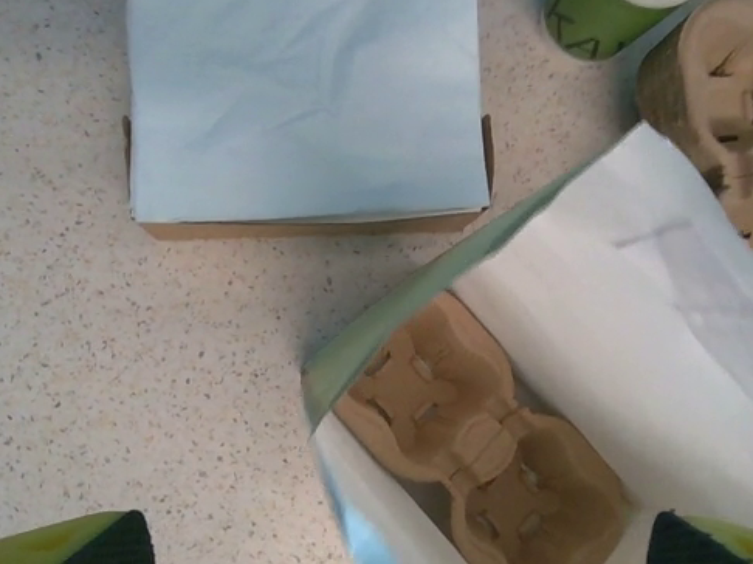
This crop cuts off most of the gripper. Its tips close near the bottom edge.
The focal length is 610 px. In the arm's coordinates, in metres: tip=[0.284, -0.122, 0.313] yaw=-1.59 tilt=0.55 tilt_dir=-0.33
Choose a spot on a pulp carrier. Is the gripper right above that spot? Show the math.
Pulp carrier: pixel (484, 454)
Spot straight below the gripper: (362, 478)
Gap right in the image ≈ 0.098 m
Gap up in the image ≈ -0.032 m, ignoring height (the point only appears above the landing spot because of the viewpoint)
Image right, in the arm's axes = (cos(yaw), sin(yaw)) = (cos(-1.59), sin(-1.59)) = (-0.019, -1.000)
Image up, in the arm's axes = (-sin(yaw), cos(yaw)) = (1.000, -0.019)
Move = gap right * image right + gap up * image up = 0.098 * (-0.019, -1.000) + (-0.032) * (1.000, -0.019) = (-0.034, -0.097) m
Target = tip + move = (0.284, -0.122) + (-0.034, -0.097) = (0.250, -0.219) m
Distance to move = sqrt((-0.034)^2 + (-0.097)^2) = 0.103 m
Lined up (within 0.02 m)? 0.103 >= 0.02, so no
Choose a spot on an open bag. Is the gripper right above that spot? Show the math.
Open bag: pixel (639, 323)
Spot straight below the gripper: (362, 478)
Gap right in the image ≈ 0.119 m
Gap up in the image ≈ 0.040 m
Image right, in the arm's axes = (cos(yaw), sin(yaw)) = (cos(-1.59), sin(-1.59)) = (-0.019, -1.000)
Image up, in the arm's axes = (-sin(yaw), cos(yaw)) = (1.000, -0.019)
Move = gap right * image right + gap up * image up = 0.119 * (-0.019, -1.000) + 0.040 * (1.000, -0.019) = (0.038, -0.120) m
Target = tip + move = (0.284, -0.122) + (0.038, -0.120) = (0.322, -0.242) m
Distance to move = sqrt(0.038^2 + (-0.120)^2) = 0.126 m
Lined up (within 0.02 m)? 0.126 >= 0.02, so no
